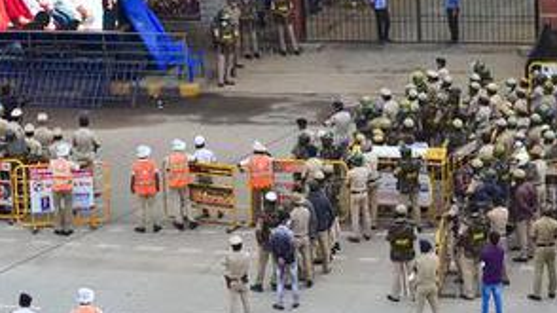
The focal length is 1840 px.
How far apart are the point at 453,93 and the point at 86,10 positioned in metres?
9.53

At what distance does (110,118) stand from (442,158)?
10033mm

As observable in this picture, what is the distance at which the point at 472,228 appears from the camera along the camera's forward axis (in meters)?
24.6

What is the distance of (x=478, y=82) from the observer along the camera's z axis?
32060 mm

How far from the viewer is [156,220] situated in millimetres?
29499

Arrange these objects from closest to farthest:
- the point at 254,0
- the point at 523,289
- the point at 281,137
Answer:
the point at 523,289, the point at 281,137, the point at 254,0

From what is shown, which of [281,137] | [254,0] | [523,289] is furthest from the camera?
[254,0]

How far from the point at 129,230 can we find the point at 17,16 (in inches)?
389

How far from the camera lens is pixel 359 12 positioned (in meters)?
42.4

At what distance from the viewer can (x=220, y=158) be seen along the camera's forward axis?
3308 cm

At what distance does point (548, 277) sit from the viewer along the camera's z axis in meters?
25.2

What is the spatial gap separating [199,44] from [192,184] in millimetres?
12363

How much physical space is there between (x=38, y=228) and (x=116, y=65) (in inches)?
374

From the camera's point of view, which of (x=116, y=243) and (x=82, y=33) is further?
(x=82, y=33)

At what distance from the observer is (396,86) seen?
122 feet

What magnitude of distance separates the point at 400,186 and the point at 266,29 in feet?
43.7

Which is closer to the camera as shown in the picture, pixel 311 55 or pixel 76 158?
pixel 76 158

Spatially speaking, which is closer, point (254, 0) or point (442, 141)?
point (442, 141)

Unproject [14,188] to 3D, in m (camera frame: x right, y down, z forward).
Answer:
(-4.20, 0.51, 29.68)

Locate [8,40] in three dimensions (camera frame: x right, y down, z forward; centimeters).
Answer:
(-571, -245, 3941)

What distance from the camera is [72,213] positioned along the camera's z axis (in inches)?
1162

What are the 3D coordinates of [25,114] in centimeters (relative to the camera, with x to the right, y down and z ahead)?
(-505, -84, 3721)

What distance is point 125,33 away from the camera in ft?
124
